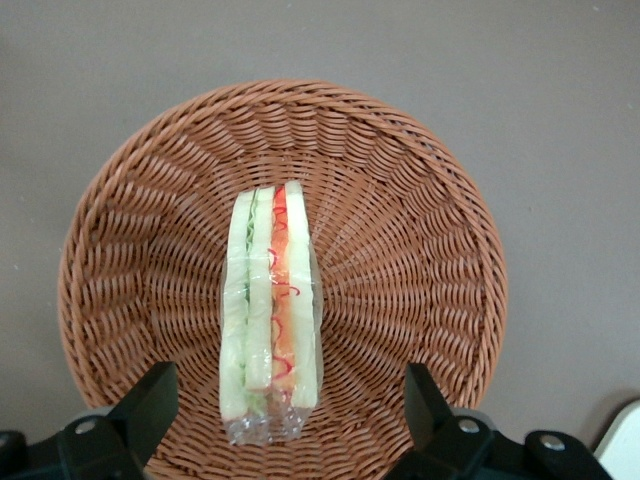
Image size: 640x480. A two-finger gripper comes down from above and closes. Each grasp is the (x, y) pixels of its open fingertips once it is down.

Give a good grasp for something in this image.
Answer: [[191, 357], [349, 309]]

